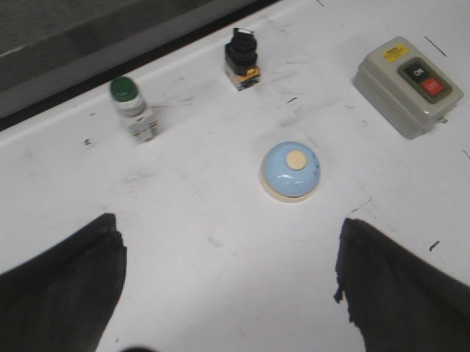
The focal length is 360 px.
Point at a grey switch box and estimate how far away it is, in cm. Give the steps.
Location: (397, 78)
Edges: (371, 52), (440, 121)
Span in the image = sqrt((440 - 371)^2 + (121 - 52)^2) = 98 px
Real span: about 10.3 cm
Distance from the camera = focal length * real span / span in the image = 360 * 10.3 / 98 = 37.8 cm
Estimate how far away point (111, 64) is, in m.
0.415
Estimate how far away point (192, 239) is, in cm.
35.3
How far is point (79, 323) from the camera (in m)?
0.087
